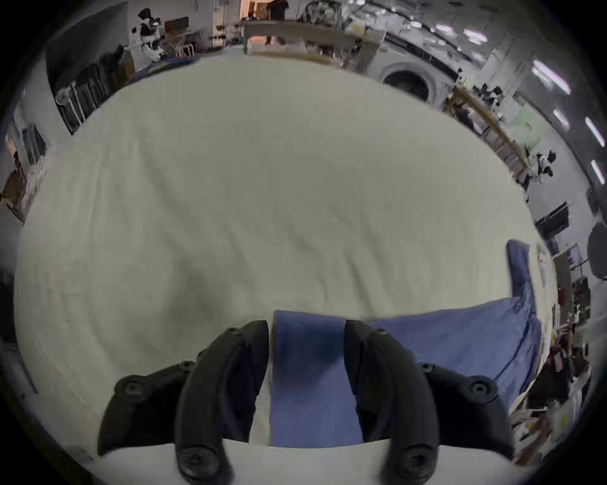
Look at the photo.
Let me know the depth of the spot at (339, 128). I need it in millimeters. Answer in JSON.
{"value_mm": 236}
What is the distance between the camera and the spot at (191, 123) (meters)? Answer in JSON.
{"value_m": 0.188}
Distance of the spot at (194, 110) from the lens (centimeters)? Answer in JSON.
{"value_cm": 20.1}
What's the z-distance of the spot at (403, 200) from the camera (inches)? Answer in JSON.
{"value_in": 8.1}
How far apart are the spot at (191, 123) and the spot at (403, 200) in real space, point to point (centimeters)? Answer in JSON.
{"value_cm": 31.2}
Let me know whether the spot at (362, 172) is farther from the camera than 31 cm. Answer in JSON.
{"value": false}
